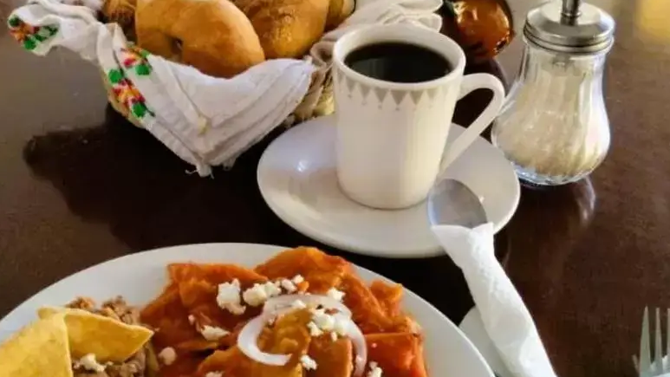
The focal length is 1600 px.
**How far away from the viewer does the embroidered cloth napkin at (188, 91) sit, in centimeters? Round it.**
It's 92 cm away.

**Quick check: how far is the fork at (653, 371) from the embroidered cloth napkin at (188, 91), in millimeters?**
Just about 304 mm.

